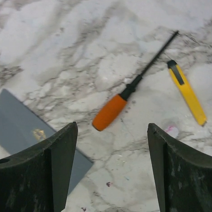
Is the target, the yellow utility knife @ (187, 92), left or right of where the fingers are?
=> Right.
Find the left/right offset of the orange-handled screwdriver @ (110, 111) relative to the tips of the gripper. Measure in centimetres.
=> 0.6 cm to the left.
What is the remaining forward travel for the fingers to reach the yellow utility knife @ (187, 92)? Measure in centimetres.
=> About 9.6 cm.
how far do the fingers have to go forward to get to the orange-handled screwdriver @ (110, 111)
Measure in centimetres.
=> About 8.4 cm.
